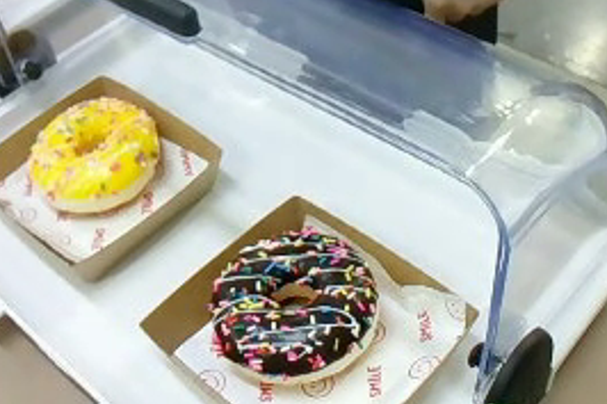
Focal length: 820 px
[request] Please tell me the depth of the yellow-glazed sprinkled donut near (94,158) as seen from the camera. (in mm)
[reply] Approx. 545 mm.
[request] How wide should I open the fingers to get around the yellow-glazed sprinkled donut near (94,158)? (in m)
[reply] Approx. 0.091 m.
